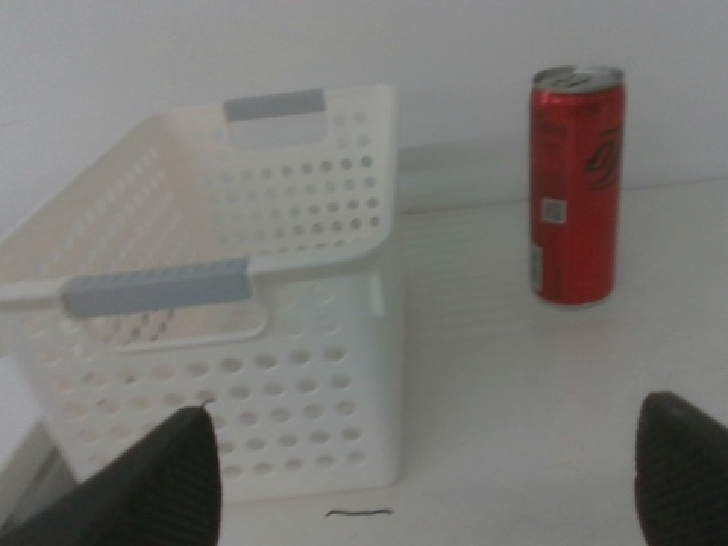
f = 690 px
spatial distance the spot at pixel x=605, y=401 to the can located at x=577, y=185: 5.0 inches.
the can located at x=577, y=185 distance from lens: 15.8 inches.
the dustbin located at x=301, y=349 z-depth: 10.8 inches.
distance camera to the spot at pixel x=605, y=401: 14.9 inches.
extra camera distance the spot at pixel x=32, y=114 compared to the spot at pixel x=510, y=305: 4.7 inches.
distance from camera to the spot at pixel x=660, y=287: 18.5 inches.
